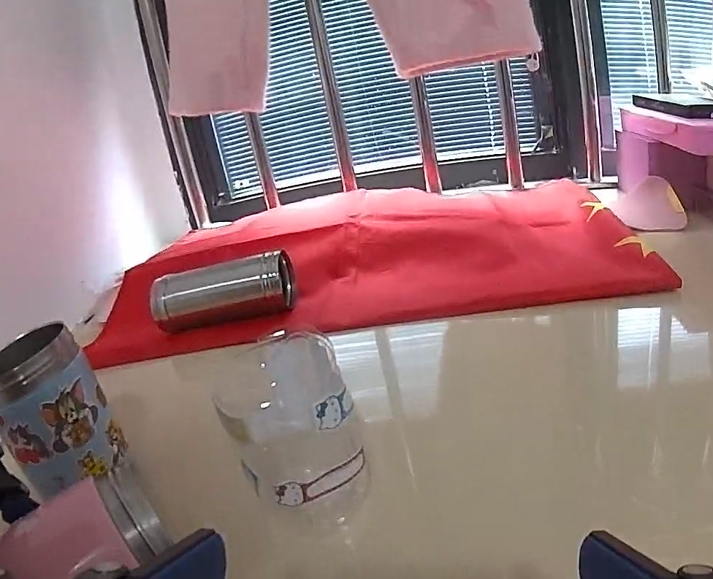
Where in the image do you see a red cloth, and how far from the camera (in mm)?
(440, 260), 561 mm

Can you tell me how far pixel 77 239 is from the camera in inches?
29.52

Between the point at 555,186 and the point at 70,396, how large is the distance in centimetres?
68.7

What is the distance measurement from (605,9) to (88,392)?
2.857 ft

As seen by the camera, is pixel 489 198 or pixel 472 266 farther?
pixel 489 198

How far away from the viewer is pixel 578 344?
37.8 centimetres

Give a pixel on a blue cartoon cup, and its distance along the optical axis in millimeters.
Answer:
(49, 413), 285 millimeters

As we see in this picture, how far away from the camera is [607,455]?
26.6 centimetres

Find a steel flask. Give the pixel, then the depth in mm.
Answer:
(224, 290), 528 mm

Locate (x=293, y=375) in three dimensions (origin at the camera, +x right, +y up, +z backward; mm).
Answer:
(-30, -40, -256)

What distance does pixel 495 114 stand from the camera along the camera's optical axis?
86.5 centimetres

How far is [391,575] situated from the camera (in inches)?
8.91

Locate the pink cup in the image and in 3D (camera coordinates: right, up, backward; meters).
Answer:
[67, 534], at (-0.126, -0.096, -0.190)

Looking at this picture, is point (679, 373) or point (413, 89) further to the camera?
point (413, 89)

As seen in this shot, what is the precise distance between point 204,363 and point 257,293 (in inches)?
3.36

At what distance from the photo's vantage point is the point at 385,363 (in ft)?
1.337

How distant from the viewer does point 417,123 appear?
0.795 m

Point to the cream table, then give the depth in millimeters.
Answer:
[549, 406], 318 millimeters

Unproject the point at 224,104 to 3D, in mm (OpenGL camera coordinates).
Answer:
(-184, 262, -713)

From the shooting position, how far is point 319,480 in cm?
24.2

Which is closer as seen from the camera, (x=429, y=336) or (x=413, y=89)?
(x=429, y=336)

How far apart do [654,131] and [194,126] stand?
70.1cm
